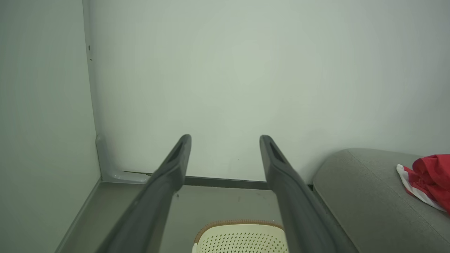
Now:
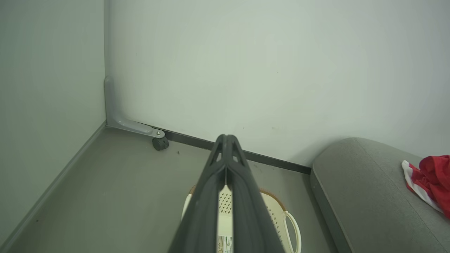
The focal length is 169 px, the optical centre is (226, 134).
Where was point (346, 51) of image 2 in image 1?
[318, 75]
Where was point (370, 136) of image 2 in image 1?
[361, 144]
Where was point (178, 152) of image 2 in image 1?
[177, 195]
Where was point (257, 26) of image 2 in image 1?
[233, 68]
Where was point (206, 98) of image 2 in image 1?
[198, 138]
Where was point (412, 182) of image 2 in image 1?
[411, 186]
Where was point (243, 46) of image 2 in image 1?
[224, 87]
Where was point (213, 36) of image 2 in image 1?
[195, 83]
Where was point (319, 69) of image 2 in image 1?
[297, 95]
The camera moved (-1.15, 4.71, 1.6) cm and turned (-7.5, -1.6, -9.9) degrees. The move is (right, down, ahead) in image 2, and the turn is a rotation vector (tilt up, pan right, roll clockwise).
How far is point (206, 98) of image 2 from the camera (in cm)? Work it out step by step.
Match in image 1: (198, 138)
Lens distortion: small
Without the rotation = (198, 138) rotated by (7.5, 1.6, 9.9) degrees = (204, 111)
Disparity in y = 111 − 98 = 13 px
Pixels from centre = 111 − 134 = -23 px
Depth = (focal length × move down − pixels from centre × move ahead) ÷ disparity = (169 × 4.71 − (-23) × 1.6) ÷ 13 = (795.99 − (-36.8)) ÷ 13 = 832.79 ÷ 13 = 64.1 cm
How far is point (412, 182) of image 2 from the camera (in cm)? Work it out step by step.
Match in image 1: (411, 186)
Lens distortion: too large to triangulate
Estimated depth ≈ 48.6 cm
